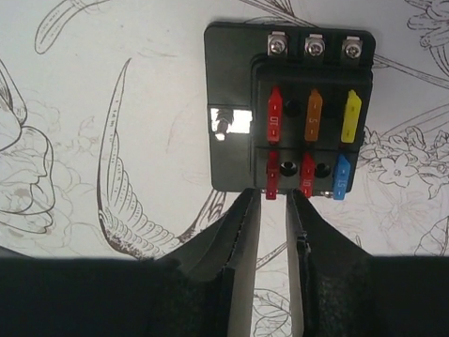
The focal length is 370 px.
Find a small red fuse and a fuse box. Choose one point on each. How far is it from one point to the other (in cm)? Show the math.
Small red fuse: pixel (273, 156), depth ≈ 16.0 cm
Fuse box: pixel (288, 87), depth ≈ 14.6 cm
Difference across the image ≈ 2.8 cm
Depth difference = 16.0 - 14.6 = 1.4 cm
Straight-line distance = √(difference across the image² + depth difference²) = √(2.8² + 1.4²) = 3.1 cm
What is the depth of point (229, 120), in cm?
17.2
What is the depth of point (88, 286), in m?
0.03
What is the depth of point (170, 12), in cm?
15.0
